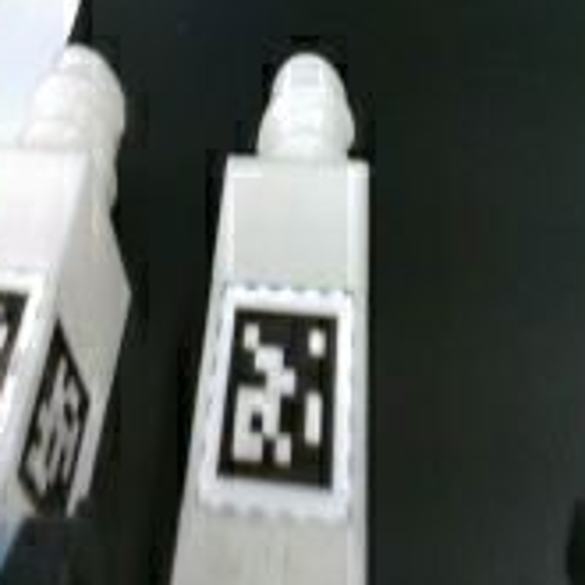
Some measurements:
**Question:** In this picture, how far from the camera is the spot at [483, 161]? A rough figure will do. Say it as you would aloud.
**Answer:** Sixteen centimetres.

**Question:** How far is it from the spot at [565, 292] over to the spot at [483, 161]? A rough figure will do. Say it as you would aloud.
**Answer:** Three centimetres.

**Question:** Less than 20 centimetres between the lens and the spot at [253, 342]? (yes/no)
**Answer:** Yes.

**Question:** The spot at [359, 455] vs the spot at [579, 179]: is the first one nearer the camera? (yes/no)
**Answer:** Yes.

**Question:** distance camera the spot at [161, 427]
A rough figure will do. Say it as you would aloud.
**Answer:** Thirteen centimetres.

